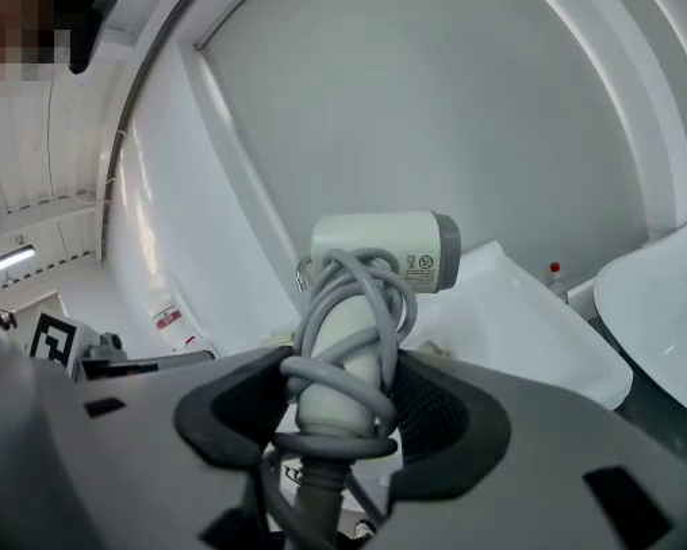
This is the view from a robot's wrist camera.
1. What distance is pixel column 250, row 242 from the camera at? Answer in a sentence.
Relative to the camera, pixel column 250, row 242 sits at a depth of 81.0 cm.
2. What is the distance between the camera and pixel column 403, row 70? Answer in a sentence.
Seen from the camera, pixel column 403, row 70 lies at a depth of 50.2 cm.
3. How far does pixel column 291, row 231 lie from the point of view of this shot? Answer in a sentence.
Pixel column 291, row 231 has a depth from the camera of 90.5 cm.
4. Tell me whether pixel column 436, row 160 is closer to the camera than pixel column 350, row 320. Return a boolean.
False
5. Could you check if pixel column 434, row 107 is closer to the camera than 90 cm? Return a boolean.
True
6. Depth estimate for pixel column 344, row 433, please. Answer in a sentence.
Looking through the camera, pixel column 344, row 433 is about 6.7 cm away.
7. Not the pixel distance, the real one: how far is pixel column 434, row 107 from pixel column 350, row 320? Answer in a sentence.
Pixel column 434, row 107 and pixel column 350, row 320 are 79.3 cm apart.
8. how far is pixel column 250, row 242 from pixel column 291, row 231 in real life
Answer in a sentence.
Pixel column 291, row 231 and pixel column 250, row 242 sit about 19.0 cm from each other.
